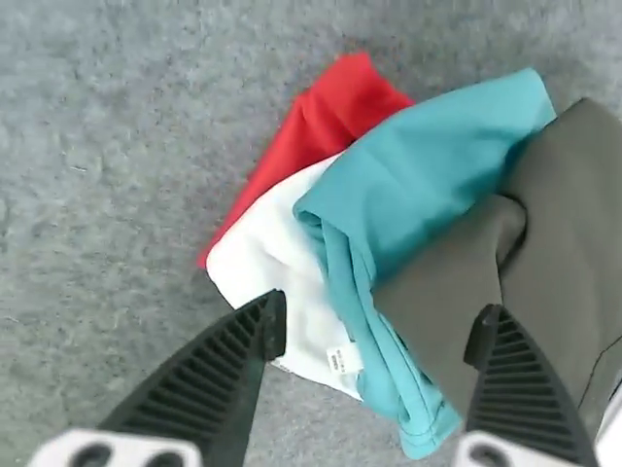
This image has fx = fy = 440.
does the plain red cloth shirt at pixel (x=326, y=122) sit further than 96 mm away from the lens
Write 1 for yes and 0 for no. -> 1
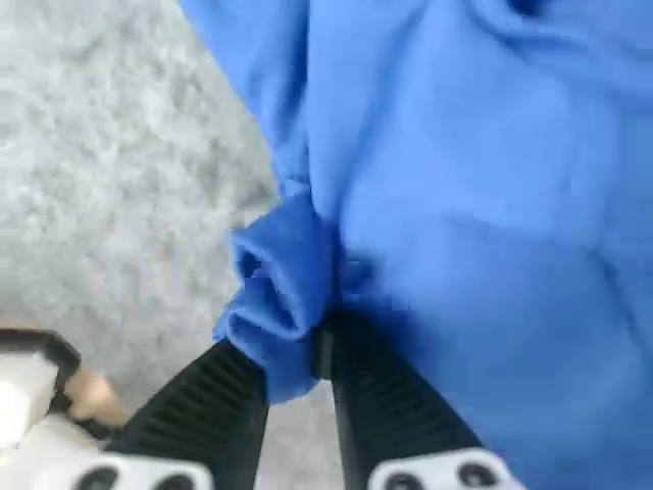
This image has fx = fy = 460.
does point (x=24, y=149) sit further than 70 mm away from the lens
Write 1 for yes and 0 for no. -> 1
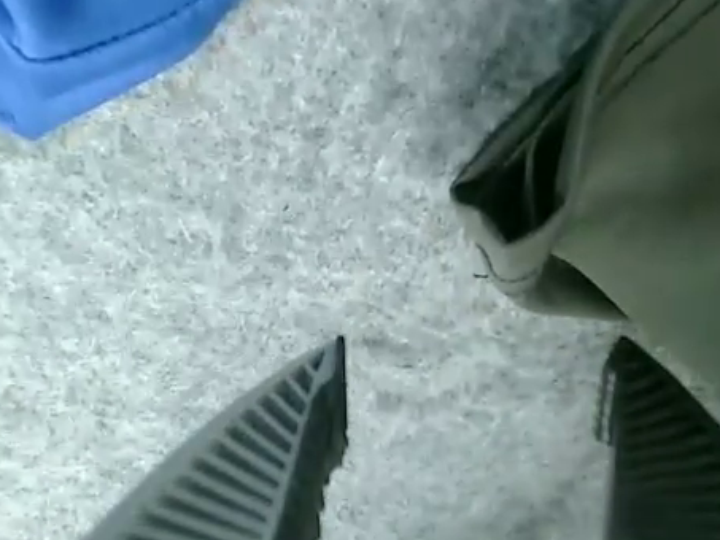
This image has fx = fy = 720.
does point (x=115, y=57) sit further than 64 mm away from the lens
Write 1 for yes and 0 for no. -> 1
